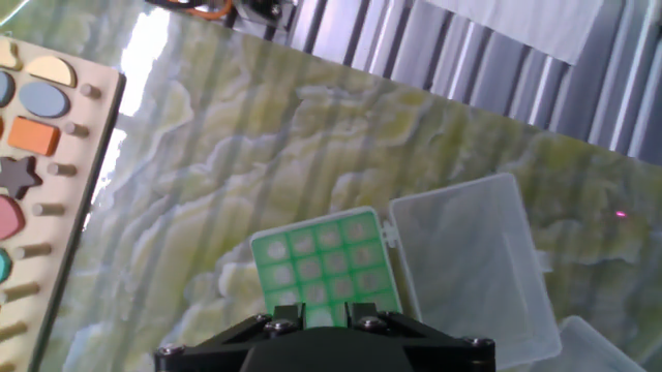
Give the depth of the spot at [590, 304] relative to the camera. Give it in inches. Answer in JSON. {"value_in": 17.2}
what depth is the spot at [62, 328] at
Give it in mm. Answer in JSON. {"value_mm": 439}
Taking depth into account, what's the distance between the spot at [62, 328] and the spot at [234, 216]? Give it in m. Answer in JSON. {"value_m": 0.190}
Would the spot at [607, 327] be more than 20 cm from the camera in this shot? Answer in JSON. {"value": true}
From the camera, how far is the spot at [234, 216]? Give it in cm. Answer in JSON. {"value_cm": 44.3}
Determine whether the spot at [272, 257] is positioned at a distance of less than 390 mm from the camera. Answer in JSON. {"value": true}
